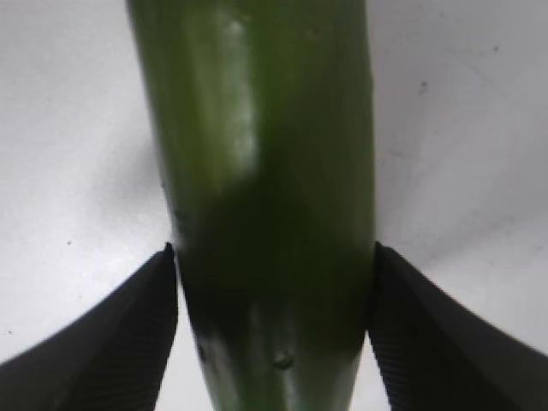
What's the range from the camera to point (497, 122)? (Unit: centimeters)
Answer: 11.5 cm.
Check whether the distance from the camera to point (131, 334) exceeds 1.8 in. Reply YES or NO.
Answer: YES.
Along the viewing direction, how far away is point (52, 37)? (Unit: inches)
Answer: 4.3 in.
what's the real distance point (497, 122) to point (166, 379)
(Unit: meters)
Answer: 0.134 m.
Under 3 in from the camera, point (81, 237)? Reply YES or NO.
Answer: NO.
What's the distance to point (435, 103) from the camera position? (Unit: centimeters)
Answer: 11.3 cm.
